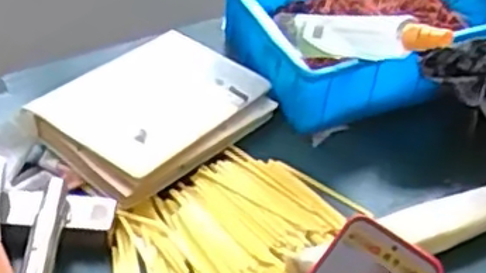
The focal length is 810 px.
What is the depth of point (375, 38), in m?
0.741
